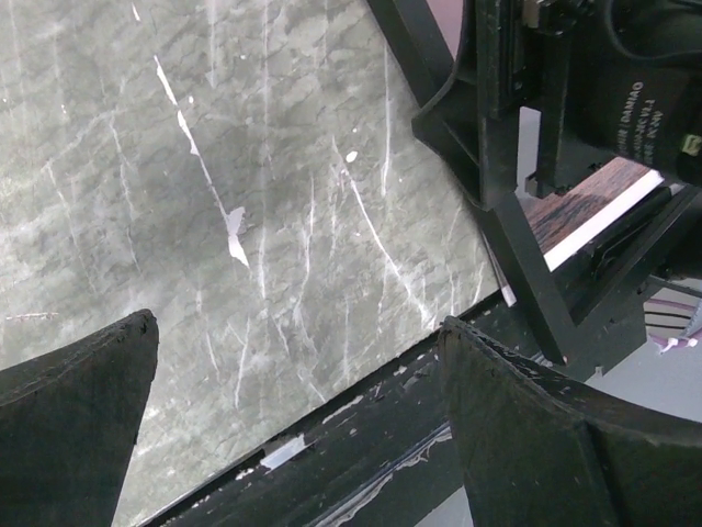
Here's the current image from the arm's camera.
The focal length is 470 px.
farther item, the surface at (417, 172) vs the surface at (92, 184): surface at (417, 172)
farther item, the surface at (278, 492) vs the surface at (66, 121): surface at (278, 492)
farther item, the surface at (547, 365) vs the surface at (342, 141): surface at (547, 365)
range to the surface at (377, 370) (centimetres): 32
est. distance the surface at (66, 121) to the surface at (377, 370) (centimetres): 23
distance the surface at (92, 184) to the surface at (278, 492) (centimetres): 21
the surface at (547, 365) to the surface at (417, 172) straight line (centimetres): 20
